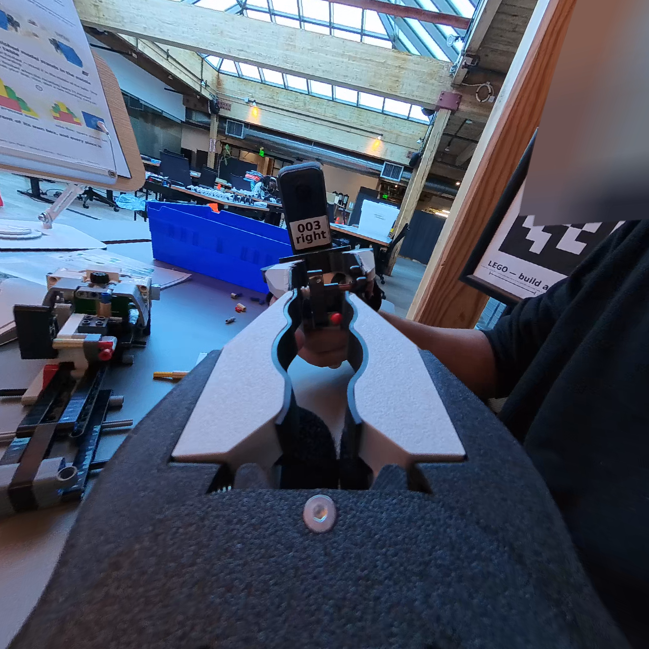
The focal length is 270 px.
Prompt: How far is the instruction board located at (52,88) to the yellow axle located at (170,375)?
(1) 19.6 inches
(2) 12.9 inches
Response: 1

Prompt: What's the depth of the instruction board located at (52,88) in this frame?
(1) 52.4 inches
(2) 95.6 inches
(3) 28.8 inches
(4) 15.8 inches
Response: 4

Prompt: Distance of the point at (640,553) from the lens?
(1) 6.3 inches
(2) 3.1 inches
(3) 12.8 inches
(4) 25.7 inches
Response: 1

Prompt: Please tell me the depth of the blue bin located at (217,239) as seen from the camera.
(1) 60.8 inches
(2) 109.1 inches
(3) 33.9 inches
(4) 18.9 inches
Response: 4

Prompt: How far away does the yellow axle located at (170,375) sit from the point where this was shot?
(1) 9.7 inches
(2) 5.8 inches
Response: 1

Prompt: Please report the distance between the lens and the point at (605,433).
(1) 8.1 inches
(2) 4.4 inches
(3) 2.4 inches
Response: 1

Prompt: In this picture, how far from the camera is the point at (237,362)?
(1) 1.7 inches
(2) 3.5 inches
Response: 2

